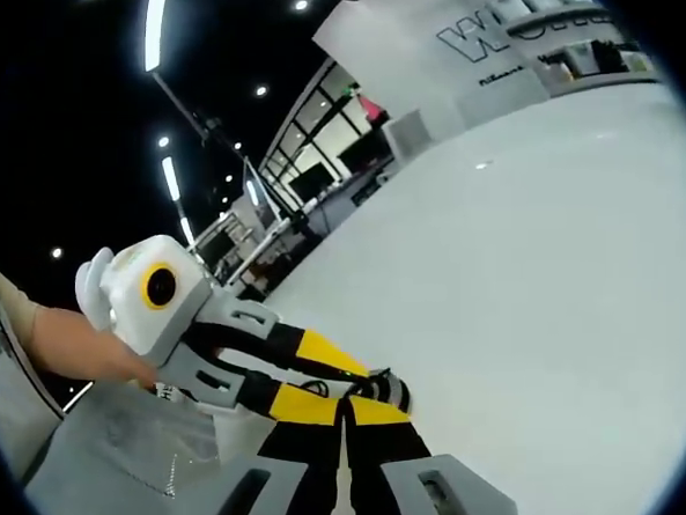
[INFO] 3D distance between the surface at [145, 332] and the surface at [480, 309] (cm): 21.8
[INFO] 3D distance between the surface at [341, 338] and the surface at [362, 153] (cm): 292.5
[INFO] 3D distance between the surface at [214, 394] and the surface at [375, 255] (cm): 29.4
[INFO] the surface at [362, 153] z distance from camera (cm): 281.5
